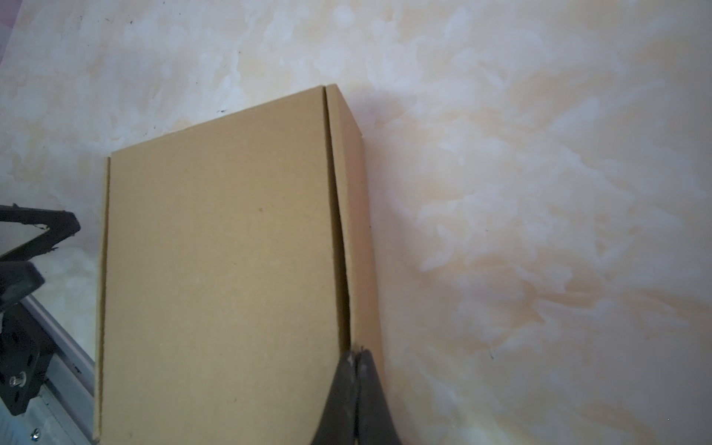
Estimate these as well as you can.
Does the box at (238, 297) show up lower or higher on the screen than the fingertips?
higher
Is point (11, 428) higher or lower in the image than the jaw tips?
lower
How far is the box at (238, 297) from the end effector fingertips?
about 6.0 cm
